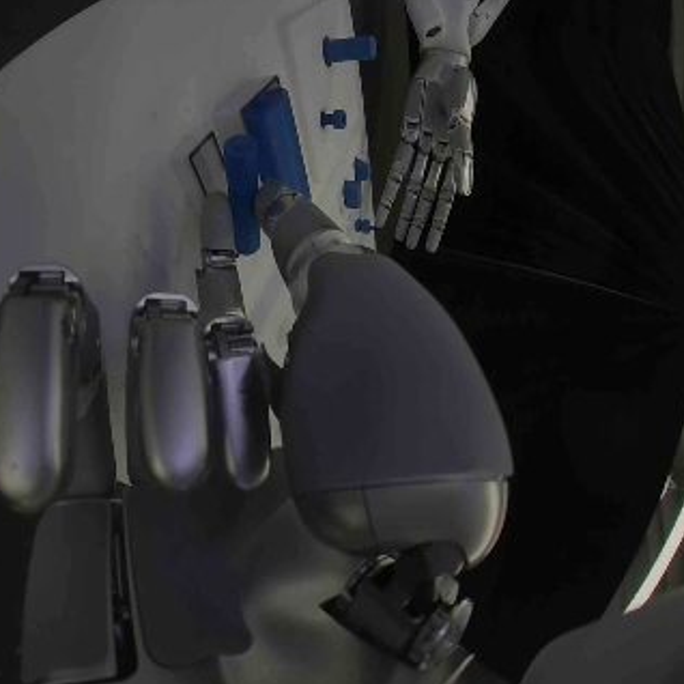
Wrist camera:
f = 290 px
Would you say pixel (125, 183) is behind the longer block at (276, 123), depth-wise, from the camera's view?

nope

Would you say pixel (121, 433) is behind pixel (321, 155), depth-wise, from the camera's view?

nope

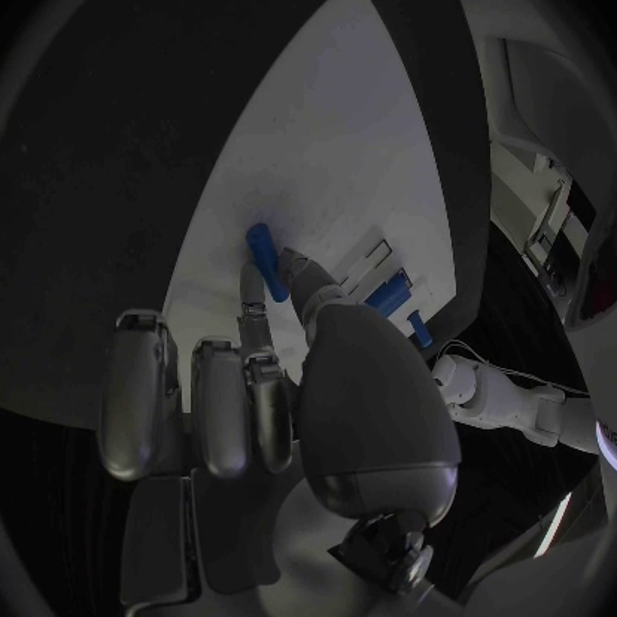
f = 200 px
Would you say pixel (200, 204) is behind the small blue peg at (263, 258), depth-wise, from the camera's view?

nope

Would you say pixel (361, 201) is behind pixel (419, 263), depth-wise, from the camera's view?

nope

